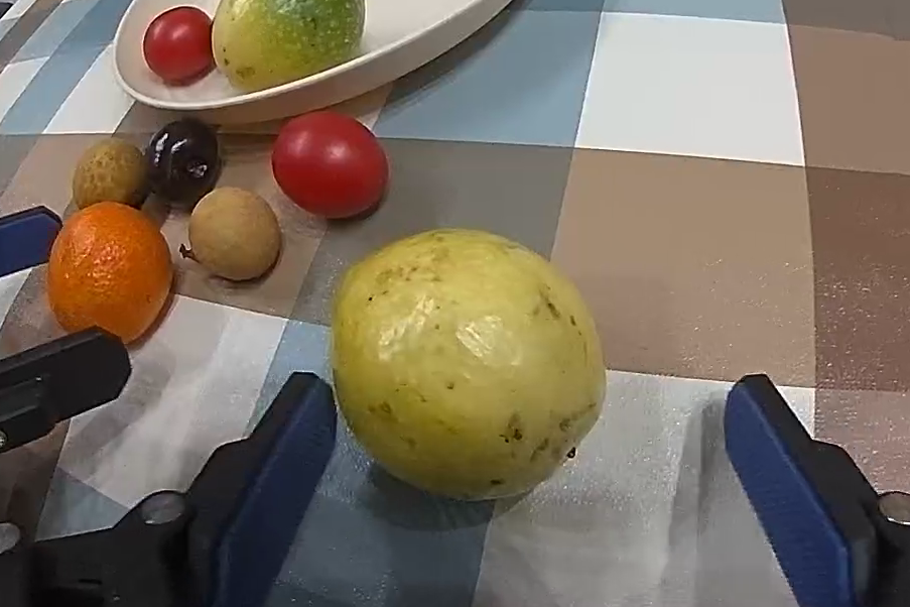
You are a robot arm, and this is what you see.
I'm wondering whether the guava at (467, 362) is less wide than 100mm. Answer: yep
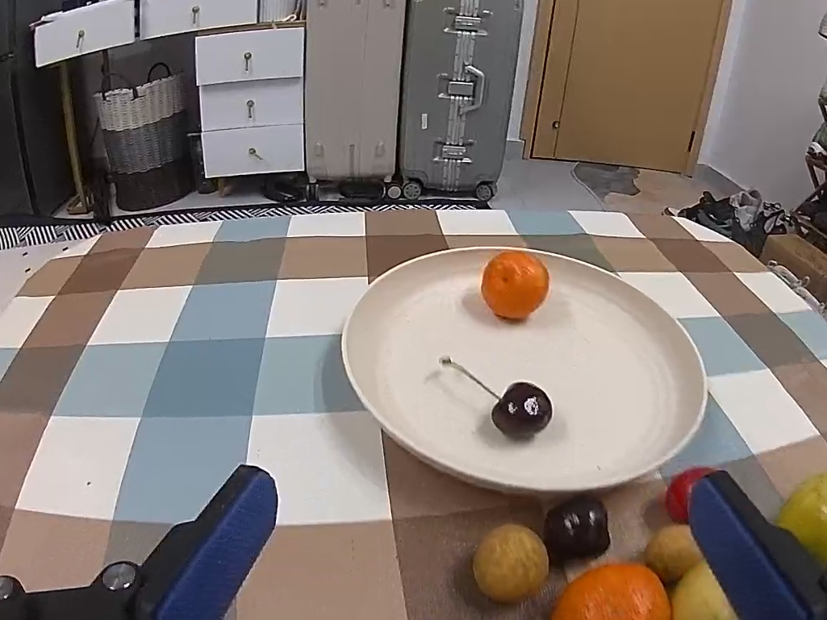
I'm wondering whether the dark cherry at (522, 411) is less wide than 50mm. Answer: yep
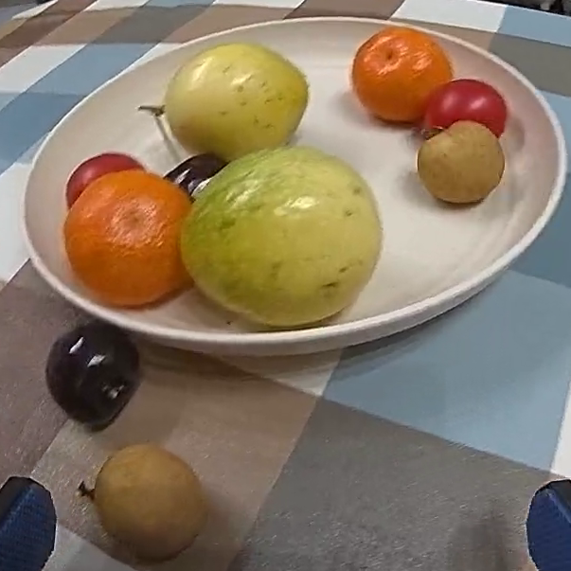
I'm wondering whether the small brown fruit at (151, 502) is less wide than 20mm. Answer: nope
